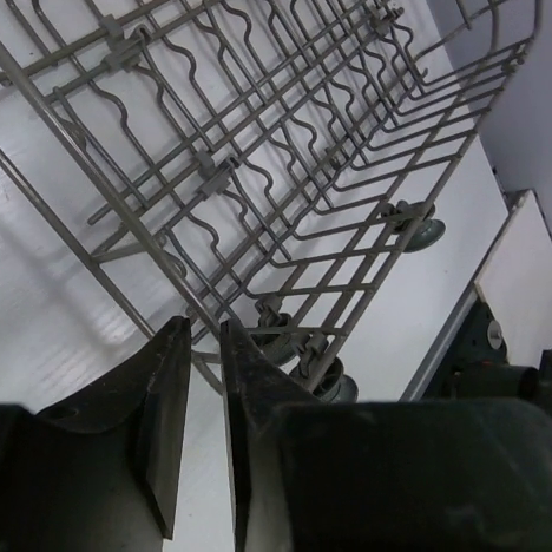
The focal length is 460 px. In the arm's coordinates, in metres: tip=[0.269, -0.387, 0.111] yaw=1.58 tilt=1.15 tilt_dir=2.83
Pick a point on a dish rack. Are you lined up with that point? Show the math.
Dish rack: pixel (248, 127)
Going straight down, the gripper lands at: (95, 333)
Error right in the image: about 0.092 m
Error up in the image: about 0.132 m
Image right, in the arm's axes = (cos(yaw), sin(yaw)) = (cos(1.58), sin(1.58)) = (-0.009, 1.000)
Image up, in the arm's axes = (-sin(yaw), cos(yaw)) = (-1.000, -0.009)
Move = error right * image right + error up * image up = 0.092 * (-0.009, 1.000) + 0.132 * (-1.000, -0.009) = (-0.133, 0.091) m
New position = tip + move = (0.269, -0.387) + (-0.133, 0.091) = (0.136, -0.296) m
Distance to move = sqrt((-0.133)^2 + 0.091^2) = 0.161 m
Lined up (within 0.02 m)? 0.161 >= 0.02, so no
